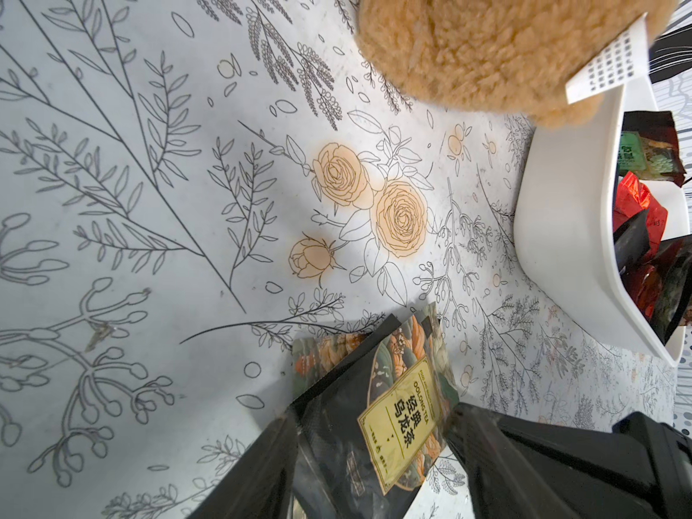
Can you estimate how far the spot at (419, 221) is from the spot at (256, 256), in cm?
About 9.1 centimeters.
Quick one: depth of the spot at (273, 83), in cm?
It's about 12.2 centimeters away.
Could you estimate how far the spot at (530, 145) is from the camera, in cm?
Close to 22.7 centimeters.
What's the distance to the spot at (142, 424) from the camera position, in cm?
Around 9.9 centimeters.
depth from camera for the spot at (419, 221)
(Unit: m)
I'd estimate 0.163 meters.
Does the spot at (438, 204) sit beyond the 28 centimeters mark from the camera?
nope
